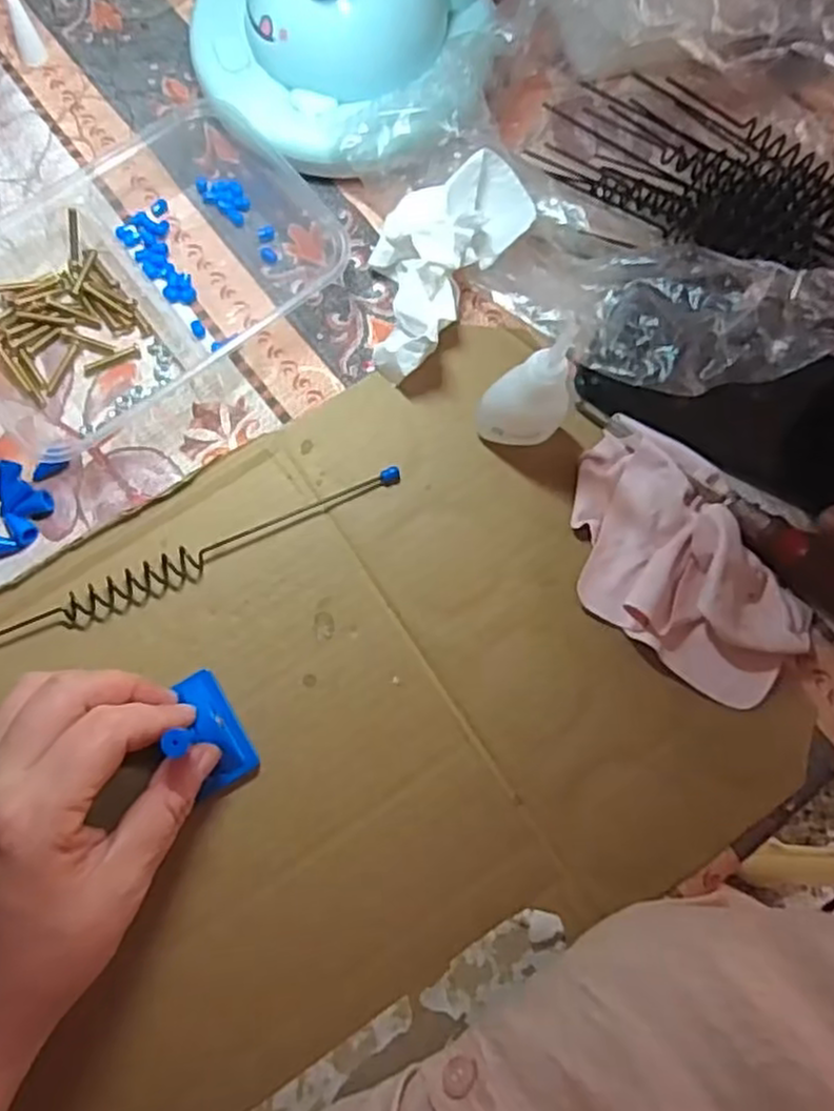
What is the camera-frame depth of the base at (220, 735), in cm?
28.5
